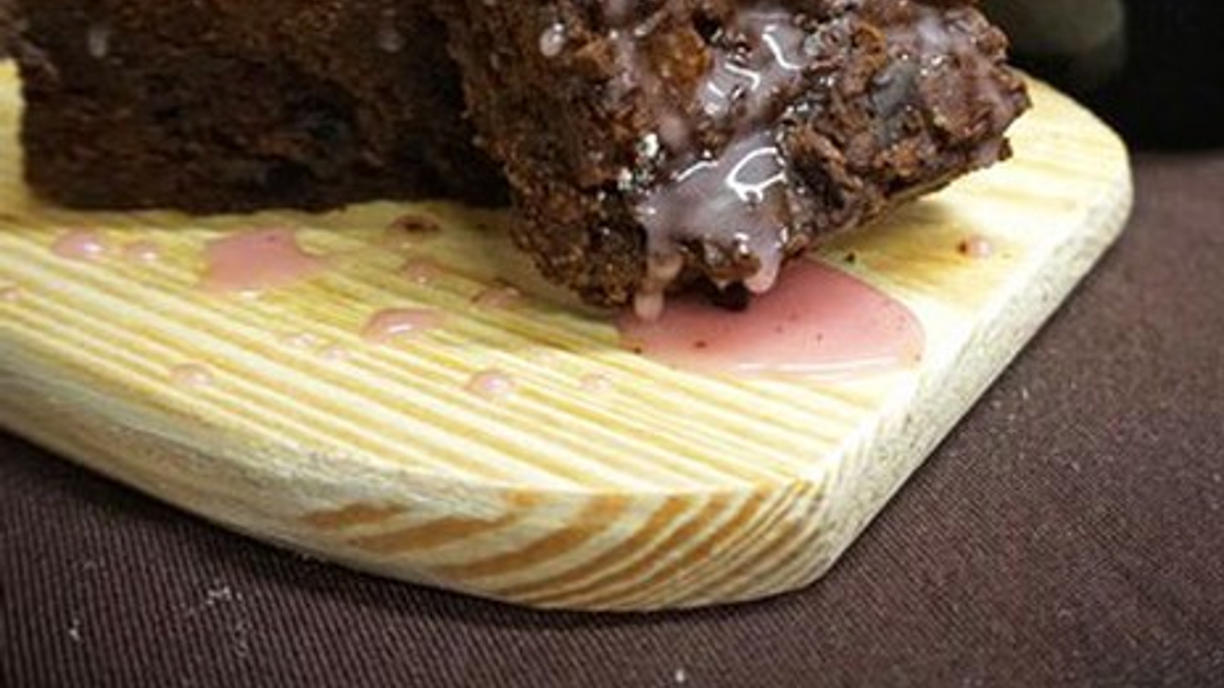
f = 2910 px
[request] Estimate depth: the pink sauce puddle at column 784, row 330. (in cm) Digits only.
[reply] 37.8
